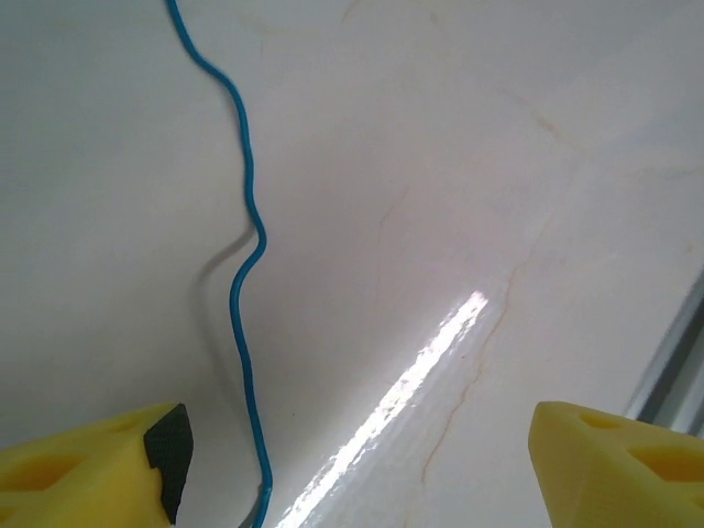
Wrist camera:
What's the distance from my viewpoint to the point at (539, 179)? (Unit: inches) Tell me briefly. The point at (539, 179) sits 8.1 in from the camera.
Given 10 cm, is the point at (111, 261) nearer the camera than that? no
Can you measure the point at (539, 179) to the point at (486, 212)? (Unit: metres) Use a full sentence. The direct distance between the point at (539, 179) and the point at (486, 212) works out to 0.037 m.
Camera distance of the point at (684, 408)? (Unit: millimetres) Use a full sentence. Seen from the camera, the point at (684, 408) lies at a depth of 213 mm.
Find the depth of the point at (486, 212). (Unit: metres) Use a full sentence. The point at (486, 212) has a depth from the camera of 0.192 m.
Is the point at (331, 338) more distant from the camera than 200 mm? no
